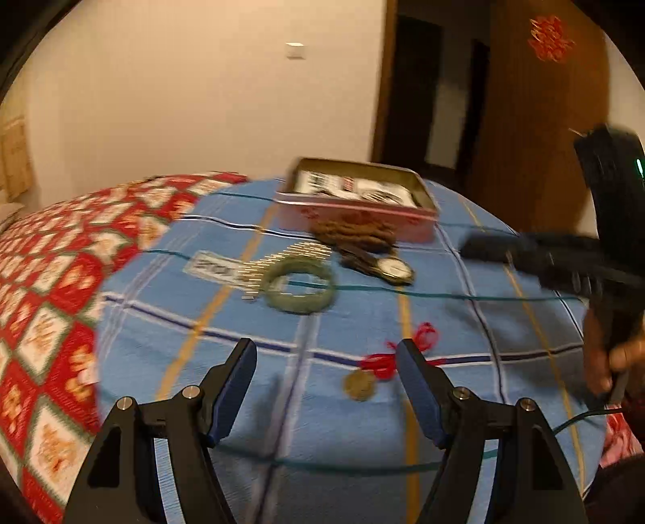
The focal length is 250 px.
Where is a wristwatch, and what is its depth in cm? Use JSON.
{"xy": [388, 268], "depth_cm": 24.2}
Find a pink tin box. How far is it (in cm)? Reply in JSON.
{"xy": [413, 224], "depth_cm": 28.4}
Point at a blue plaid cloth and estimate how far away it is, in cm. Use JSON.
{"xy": [305, 454], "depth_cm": 11.4}
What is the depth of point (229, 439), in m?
0.114
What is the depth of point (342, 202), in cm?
27.5
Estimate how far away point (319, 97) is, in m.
1.078
